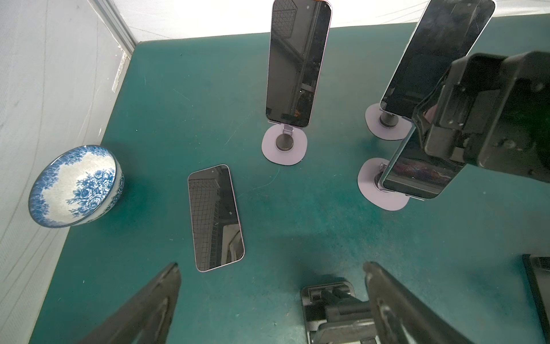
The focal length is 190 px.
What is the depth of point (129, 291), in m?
0.264
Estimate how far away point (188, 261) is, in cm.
27.6
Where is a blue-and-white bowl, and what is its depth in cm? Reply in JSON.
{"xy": [74, 185], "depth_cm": 31.4}
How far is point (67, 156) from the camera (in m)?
0.308
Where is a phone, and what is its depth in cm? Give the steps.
Location: (215, 217)
Endpoints: (204, 169), (222, 266)
Size in the image = √((222 - 204)² + (266 - 169)²) = 99 px
Actual size ≈ 14.9 cm
Depth = focal length × actual size / size in the image = 190 × 14.9 / 99 = 28.6 cm
